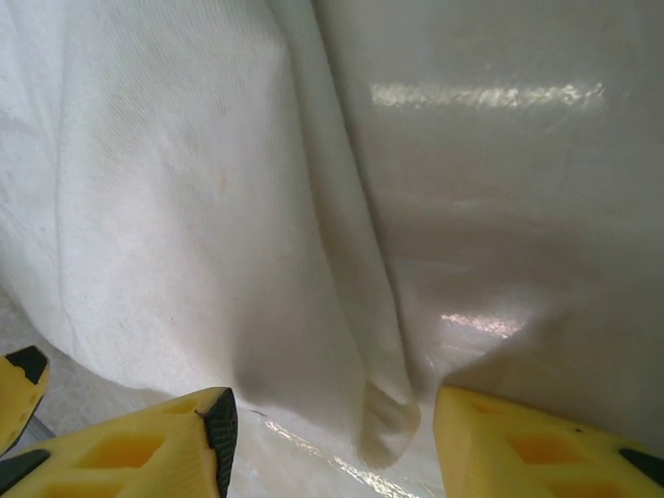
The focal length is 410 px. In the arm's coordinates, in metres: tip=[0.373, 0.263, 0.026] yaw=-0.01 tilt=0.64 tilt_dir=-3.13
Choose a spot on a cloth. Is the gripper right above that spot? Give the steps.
Cloth: pixel (190, 249)
Spot straight below the gripper: (334, 407)
Error right in the picture ≈ -0.040 m
Error up in the picture ≈ 0.031 m
Picture right, in the arm's axes = (cos(yaw), sin(yaw)) = (cos(-0.01), sin(-0.01)) = (1.000, -0.010)
Picture up, in the arm's axes = (-sin(yaw), cos(yaw)) = (0.010, 1.000)
Move = error right × picture right + error up × picture up = -0.040 × (1.000, -0.010) + 0.031 × (0.010, 1.000) = (-0.040, 0.031) m
Target = tip + move = (0.373, 0.263) + (-0.040, 0.031) = (0.333, 0.294) m
Length of the move = √((-0.040)² + 0.031²) = 0.051 m
Lined up (within 0.02 m)? 0.051 ≥ 0.02, so no
